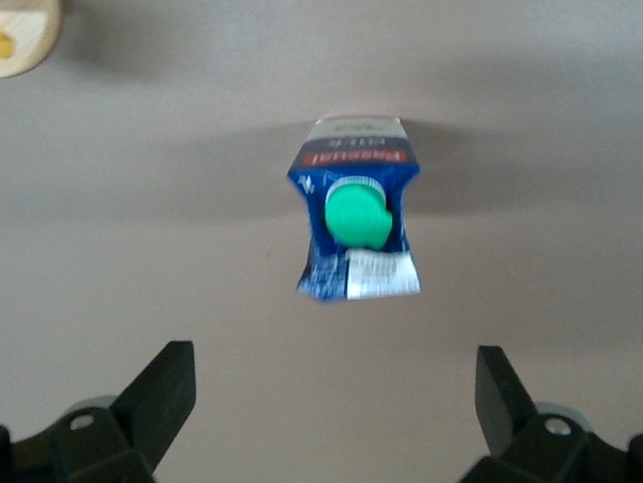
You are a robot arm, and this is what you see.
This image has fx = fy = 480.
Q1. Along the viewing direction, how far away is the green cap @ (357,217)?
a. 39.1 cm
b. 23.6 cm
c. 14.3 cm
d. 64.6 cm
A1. b

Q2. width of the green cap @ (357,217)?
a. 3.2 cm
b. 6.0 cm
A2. a

